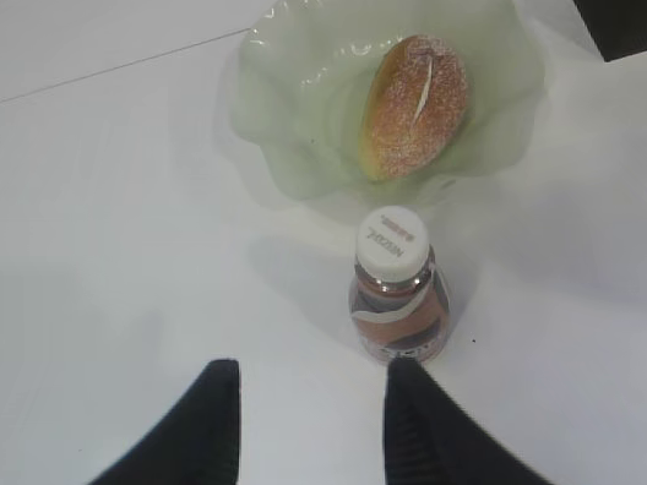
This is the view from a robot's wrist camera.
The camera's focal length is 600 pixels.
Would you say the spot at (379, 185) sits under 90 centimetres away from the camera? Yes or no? Yes.
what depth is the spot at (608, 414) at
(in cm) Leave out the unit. 37.3
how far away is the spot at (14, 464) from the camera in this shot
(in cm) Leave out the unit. 41.6
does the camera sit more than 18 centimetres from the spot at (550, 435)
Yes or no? Yes.
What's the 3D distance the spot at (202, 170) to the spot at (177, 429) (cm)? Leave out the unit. 41.1
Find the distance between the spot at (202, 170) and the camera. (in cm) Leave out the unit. 48.4
